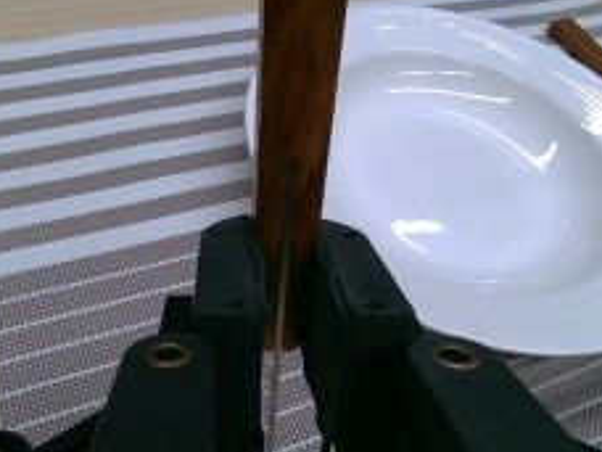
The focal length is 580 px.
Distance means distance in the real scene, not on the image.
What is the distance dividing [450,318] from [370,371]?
5.60 inches

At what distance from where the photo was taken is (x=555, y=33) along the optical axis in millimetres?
405

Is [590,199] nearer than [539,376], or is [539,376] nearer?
[539,376]

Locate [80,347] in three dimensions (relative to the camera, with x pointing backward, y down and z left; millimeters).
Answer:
(-209, 46, 84)

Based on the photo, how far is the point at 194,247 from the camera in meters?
0.247

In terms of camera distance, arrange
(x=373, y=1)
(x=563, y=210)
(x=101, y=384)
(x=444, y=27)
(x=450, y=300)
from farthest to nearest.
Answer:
(x=373, y=1), (x=444, y=27), (x=563, y=210), (x=450, y=300), (x=101, y=384)

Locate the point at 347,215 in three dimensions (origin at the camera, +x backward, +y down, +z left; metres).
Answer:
(-0.252, -0.004, -0.019)

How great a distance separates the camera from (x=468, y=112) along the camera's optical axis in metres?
0.326

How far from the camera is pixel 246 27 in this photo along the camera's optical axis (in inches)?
13.87

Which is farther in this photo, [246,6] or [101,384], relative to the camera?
[246,6]

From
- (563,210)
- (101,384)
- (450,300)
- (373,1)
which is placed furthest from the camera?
(373,1)

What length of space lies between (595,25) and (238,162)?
0.987ft

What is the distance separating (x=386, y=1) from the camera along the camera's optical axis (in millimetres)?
402

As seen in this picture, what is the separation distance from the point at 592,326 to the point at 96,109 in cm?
24.1

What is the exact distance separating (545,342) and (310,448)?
9.2 cm

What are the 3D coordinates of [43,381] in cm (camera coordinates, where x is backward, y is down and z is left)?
(-19.7, 5.7, 9.4)

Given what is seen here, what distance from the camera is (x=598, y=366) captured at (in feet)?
0.838

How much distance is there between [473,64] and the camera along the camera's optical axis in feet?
1.067

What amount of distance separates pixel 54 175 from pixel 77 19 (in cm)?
12.3

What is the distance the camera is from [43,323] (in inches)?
8.29

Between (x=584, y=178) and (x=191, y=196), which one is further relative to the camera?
(x=584, y=178)

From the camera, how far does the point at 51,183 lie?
25.1 centimetres

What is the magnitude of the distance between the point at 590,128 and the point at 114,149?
239mm
